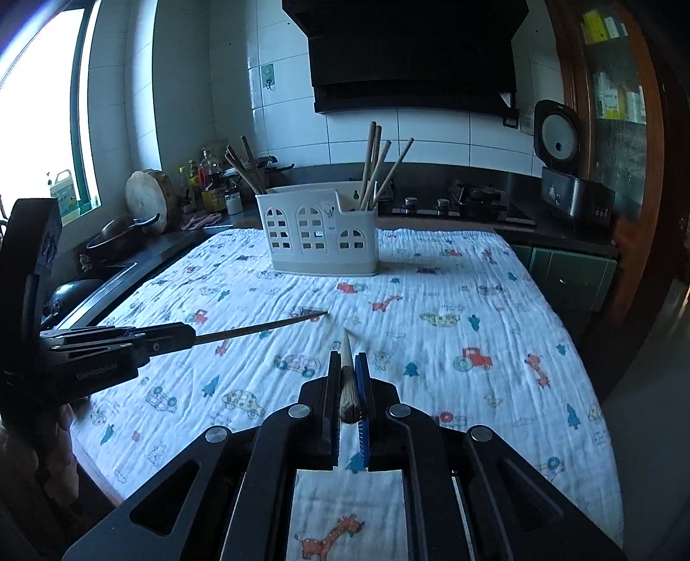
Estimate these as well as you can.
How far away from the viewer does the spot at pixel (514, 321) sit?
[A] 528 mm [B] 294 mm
B
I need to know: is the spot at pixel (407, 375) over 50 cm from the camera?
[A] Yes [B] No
B
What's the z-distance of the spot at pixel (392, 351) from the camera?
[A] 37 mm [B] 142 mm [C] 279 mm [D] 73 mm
C
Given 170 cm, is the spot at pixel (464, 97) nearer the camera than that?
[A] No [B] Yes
B
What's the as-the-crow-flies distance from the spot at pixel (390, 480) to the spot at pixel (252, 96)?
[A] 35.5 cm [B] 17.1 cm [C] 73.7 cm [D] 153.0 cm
D
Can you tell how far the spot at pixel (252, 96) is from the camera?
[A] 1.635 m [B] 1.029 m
B
